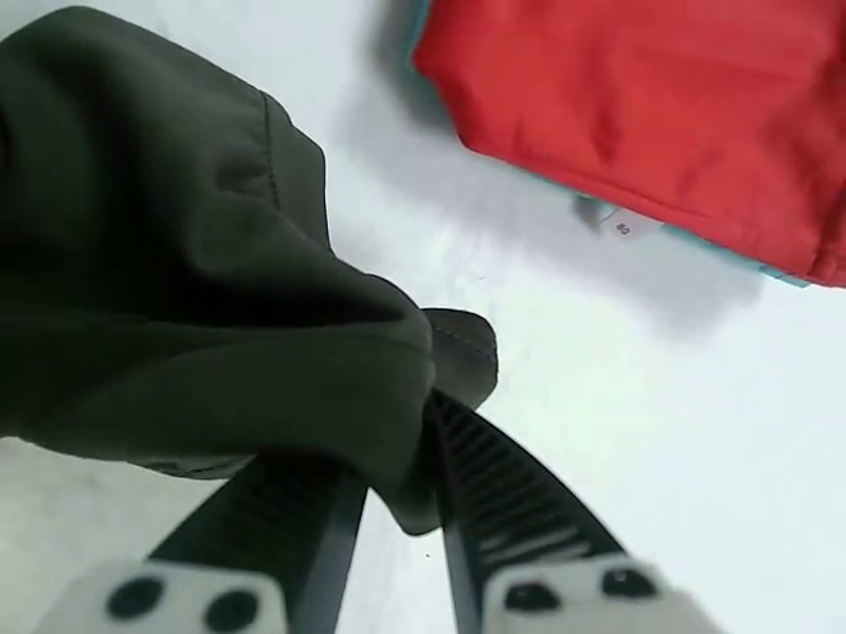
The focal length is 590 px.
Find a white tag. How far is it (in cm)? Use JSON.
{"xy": [624, 223], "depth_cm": 21.8}
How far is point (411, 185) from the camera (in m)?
0.20
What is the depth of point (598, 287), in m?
0.22
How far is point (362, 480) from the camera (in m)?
0.12
